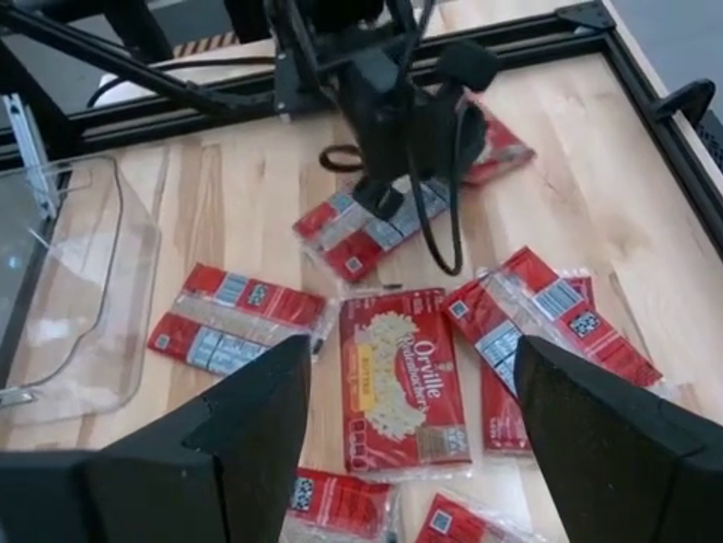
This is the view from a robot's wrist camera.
What is the distance between the camera and the bag at (x=360, y=236) in millimetres?
524
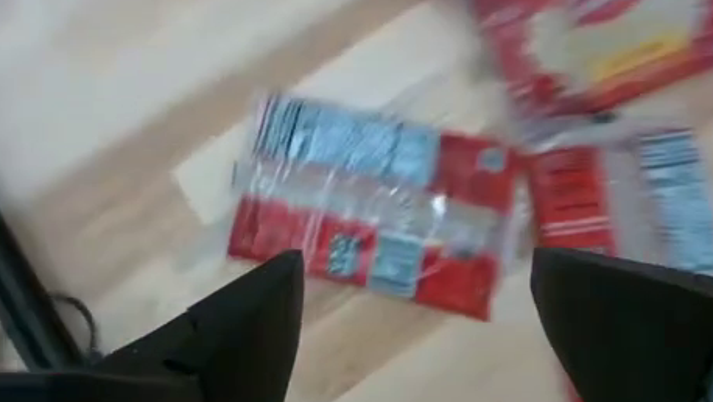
What is the distance between the camera and point (x=245, y=401) in millimetres?
74
